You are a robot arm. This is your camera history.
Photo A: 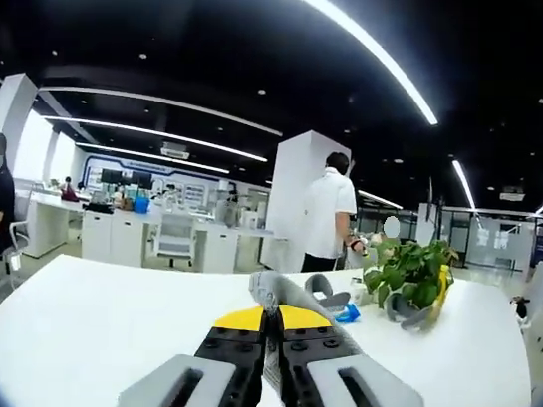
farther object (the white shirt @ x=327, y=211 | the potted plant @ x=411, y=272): the white shirt
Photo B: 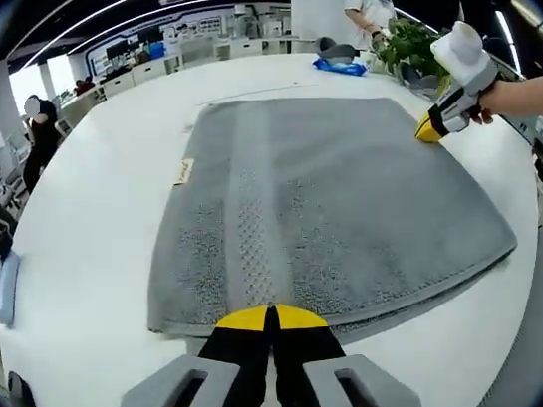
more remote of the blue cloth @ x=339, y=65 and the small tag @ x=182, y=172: the blue cloth
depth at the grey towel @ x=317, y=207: 0.17 m
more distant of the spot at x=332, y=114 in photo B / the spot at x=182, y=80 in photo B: the spot at x=182, y=80 in photo B
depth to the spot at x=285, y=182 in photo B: 0.19 m
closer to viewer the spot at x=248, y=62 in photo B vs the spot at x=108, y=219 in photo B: the spot at x=108, y=219 in photo B
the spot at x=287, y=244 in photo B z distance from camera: 0.15 m
